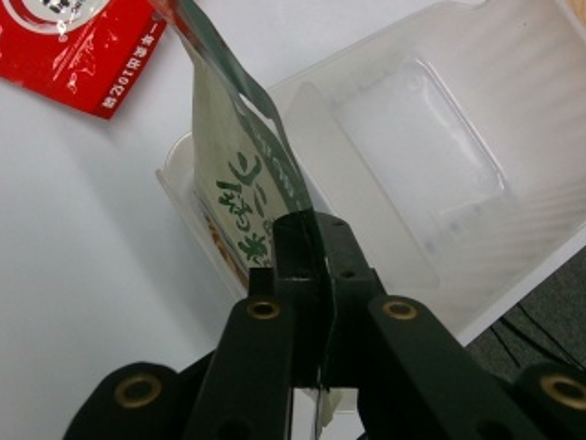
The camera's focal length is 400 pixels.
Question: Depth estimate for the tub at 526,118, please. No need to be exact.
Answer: The camera is 29 cm from the tub at 526,118.

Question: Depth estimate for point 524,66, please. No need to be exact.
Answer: The camera is 27 cm from point 524,66.

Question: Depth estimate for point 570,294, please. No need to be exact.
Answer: The camera is 111 cm from point 570,294.

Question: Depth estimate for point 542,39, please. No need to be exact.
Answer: The camera is 25 cm from point 542,39.

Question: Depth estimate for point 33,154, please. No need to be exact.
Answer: The camera is 22 cm from point 33,154.

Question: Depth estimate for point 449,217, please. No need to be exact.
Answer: The camera is 29 cm from point 449,217.

